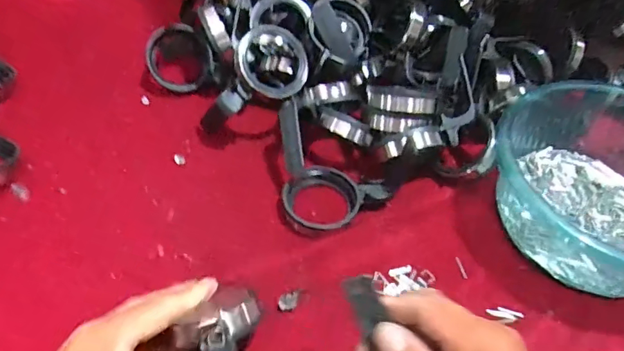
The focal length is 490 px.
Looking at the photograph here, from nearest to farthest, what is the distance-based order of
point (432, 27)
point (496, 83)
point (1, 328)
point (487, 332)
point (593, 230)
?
point (487, 332), point (1, 328), point (593, 230), point (496, 83), point (432, 27)

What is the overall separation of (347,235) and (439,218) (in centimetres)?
9.0

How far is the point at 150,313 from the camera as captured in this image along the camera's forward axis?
30.3cm

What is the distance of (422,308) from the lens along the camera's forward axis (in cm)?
28.7

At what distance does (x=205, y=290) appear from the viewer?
0.34m

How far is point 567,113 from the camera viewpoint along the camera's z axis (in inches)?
19.94

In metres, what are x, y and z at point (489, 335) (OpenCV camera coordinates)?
(0.098, 0.089, 0.271)

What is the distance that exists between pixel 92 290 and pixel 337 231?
22.4 centimetres

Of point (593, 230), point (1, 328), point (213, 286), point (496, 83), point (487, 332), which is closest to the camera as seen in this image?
point (487, 332)

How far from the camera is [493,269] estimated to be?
1.441 ft

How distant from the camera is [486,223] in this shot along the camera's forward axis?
18.46 inches

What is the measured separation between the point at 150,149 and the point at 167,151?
1.8cm

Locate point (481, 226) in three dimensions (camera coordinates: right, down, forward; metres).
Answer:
(0.162, 0.049, 0.469)

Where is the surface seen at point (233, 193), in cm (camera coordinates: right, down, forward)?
(-8.0, 1.9, 50.1)

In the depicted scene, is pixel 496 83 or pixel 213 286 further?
pixel 496 83

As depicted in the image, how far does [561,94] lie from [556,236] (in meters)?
0.15

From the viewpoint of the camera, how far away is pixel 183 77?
1.920 feet

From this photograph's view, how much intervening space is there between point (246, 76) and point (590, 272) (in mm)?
355

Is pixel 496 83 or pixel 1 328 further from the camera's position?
pixel 496 83

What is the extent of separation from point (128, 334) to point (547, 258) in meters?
0.34

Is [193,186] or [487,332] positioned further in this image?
[193,186]

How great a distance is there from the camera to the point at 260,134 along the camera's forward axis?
55.7 cm

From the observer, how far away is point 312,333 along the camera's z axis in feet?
1.30
